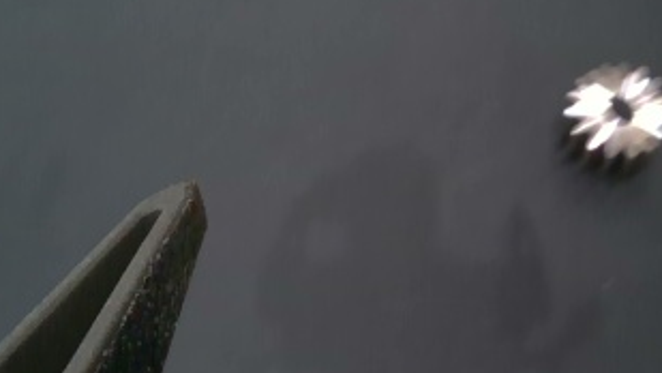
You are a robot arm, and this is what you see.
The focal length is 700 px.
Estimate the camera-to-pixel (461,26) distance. It's 39.0 centimeters away.
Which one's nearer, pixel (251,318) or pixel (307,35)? Pixel (251,318) is in front.
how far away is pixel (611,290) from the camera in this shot About 32.4 centimeters from the camera.
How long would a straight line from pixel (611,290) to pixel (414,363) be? My estimate is 10.4 centimeters.
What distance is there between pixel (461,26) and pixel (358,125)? Best guess: 8.5 centimeters.
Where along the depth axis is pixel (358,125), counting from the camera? Pixel (358,125) sits about 36.8 centimeters away.
